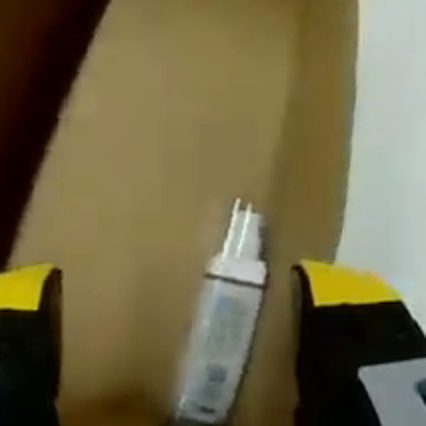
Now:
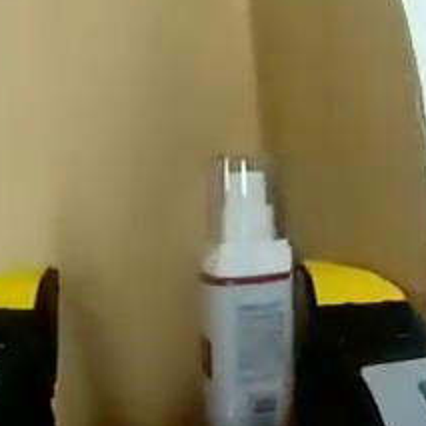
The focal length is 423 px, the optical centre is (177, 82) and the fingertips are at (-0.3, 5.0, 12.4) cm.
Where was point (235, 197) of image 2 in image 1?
[237, 226]
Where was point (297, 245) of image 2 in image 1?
[272, 271]
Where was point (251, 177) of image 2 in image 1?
[252, 216]
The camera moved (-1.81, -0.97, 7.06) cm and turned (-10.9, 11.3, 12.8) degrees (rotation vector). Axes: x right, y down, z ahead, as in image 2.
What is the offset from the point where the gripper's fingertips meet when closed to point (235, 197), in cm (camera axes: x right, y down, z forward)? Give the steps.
Match in image 1: (237, 226)
Lens distortion: too large to triangulate
Depth ≈ 13.2 cm
Right of the camera = (x − centre x) × depth ÷ focal length = (235 − 177) × 13.2 ÷ 423 = 1.8 cm
Down from the camera = (y − centre y) × depth ÷ focal length = (197 − 82) × 13.2 ÷ 423 = 3.6 cm
Offset = (right, down, depth) − fingertips = (1.8, 3.6, 13.2) − (-0.3, 5.0, 12.4) = (2.1, -1.4, 0.8) cm
Would the fingertips close on that exact spot? maybe
